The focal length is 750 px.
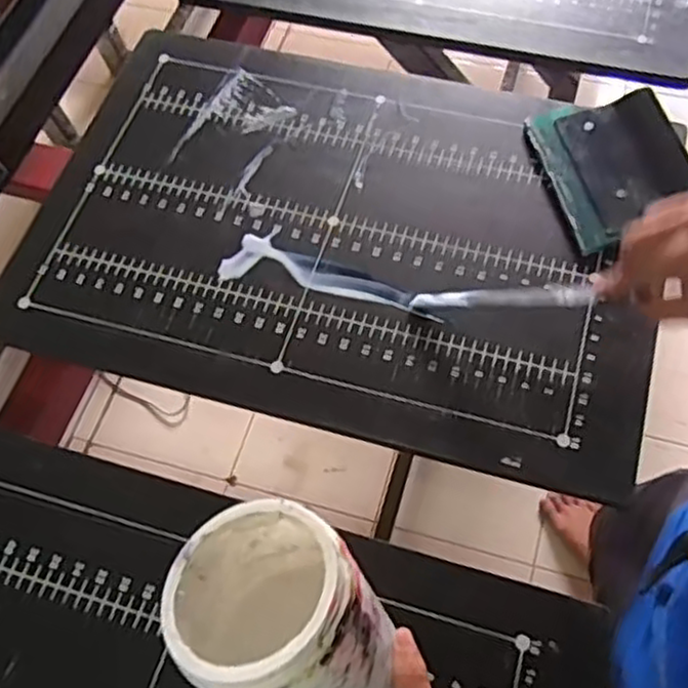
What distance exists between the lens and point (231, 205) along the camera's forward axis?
74.9cm

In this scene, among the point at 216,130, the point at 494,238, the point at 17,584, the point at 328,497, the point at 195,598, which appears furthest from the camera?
the point at 328,497

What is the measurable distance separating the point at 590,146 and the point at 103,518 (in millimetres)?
563

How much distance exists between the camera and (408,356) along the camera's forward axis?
0.66 metres

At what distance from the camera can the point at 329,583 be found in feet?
1.24

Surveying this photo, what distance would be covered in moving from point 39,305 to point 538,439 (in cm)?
47.2

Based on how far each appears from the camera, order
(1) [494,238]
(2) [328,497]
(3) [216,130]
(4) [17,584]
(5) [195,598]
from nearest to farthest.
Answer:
(5) [195,598]
(4) [17,584]
(1) [494,238]
(3) [216,130]
(2) [328,497]

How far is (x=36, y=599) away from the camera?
596 mm

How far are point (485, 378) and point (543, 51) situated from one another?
408 millimetres

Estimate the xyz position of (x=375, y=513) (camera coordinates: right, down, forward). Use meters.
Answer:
(0.069, 0.333, 1.490)

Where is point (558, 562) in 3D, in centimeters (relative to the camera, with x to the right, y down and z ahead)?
(41.9, 42.0, 143.2)

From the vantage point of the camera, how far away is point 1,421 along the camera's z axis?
30.82 inches

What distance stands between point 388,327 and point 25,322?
1.104 feet

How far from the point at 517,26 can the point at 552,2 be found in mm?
59

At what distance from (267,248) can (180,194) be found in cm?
11.4

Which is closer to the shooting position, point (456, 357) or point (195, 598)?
point (195, 598)

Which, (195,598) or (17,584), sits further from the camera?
(17,584)

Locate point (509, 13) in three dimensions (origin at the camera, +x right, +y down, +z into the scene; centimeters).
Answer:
(19.2, -37.8, 84.2)

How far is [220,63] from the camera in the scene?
84.0cm

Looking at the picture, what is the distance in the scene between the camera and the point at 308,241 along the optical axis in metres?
0.72

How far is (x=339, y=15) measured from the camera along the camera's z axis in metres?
0.87

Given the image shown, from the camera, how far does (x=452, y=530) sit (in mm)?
1474
